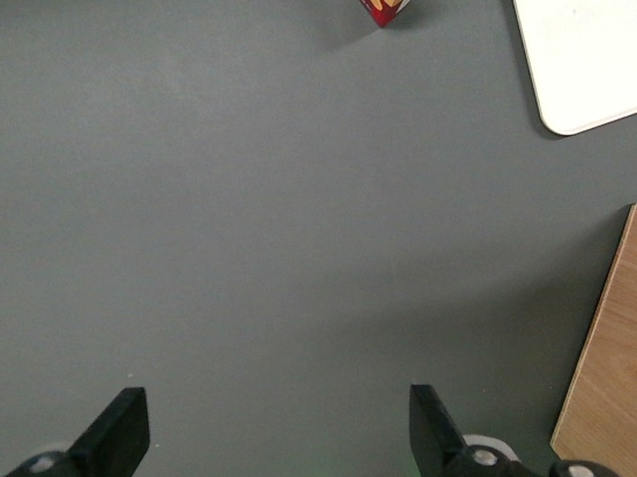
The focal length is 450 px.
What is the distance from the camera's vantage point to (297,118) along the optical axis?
1.785 ft

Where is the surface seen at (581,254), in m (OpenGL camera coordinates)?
(0.338, -0.020, -0.582)

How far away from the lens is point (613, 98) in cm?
54.6

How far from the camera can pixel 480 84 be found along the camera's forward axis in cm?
54.2

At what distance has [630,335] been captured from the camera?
1.706ft

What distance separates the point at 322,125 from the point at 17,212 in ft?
1.314

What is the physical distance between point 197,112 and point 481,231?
38.3 centimetres

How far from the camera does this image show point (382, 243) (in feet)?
1.883

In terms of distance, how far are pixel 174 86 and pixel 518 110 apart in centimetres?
41.5

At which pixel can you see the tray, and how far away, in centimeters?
(593,33), 53.4 centimeters

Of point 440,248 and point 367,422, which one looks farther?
point 367,422

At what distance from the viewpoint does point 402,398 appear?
2.016ft

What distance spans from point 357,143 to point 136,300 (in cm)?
34.9

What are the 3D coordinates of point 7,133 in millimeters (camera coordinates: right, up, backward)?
(-381, 129, -538)

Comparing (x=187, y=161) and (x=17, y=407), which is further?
(x=17, y=407)

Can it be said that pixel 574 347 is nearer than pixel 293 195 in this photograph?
No

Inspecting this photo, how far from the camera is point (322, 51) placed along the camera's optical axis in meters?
0.531

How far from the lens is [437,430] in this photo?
116mm
